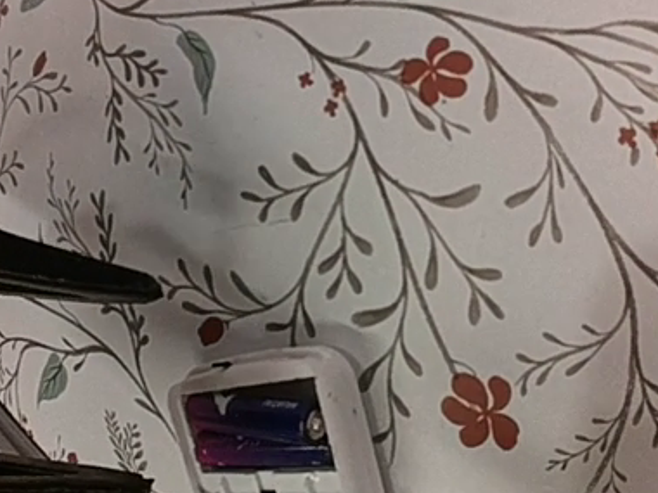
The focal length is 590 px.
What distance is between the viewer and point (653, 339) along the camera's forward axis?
0.10m

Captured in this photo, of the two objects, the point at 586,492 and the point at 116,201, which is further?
the point at 116,201

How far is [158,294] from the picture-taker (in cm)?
12.1

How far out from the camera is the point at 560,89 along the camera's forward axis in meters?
0.11

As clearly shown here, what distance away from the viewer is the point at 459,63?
0.12 m

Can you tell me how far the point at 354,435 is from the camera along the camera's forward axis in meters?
0.13

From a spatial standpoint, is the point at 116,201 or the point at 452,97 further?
the point at 116,201

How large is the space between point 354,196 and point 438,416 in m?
0.05

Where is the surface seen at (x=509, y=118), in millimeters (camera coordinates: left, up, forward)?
(-36, 26, 114)

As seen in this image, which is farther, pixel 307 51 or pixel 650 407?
pixel 307 51

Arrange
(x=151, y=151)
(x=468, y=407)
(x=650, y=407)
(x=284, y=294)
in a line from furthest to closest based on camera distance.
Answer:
(x=151, y=151)
(x=284, y=294)
(x=468, y=407)
(x=650, y=407)

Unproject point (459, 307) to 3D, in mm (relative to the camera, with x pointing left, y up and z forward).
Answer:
(-28, -13, 123)

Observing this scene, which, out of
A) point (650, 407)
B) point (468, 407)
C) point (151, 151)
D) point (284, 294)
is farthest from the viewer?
point (151, 151)

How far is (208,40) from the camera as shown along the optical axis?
157 millimetres

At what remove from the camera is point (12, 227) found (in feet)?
0.73

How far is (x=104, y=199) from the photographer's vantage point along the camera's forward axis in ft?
0.61

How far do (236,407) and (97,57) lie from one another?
127mm

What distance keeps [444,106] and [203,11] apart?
0.261ft

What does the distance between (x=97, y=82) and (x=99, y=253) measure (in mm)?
58

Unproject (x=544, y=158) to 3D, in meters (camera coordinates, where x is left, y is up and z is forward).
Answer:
(-0.042, 0.018, 0.111)

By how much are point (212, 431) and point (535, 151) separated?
101 mm

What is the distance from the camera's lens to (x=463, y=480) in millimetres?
124

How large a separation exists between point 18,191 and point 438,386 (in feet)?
0.61
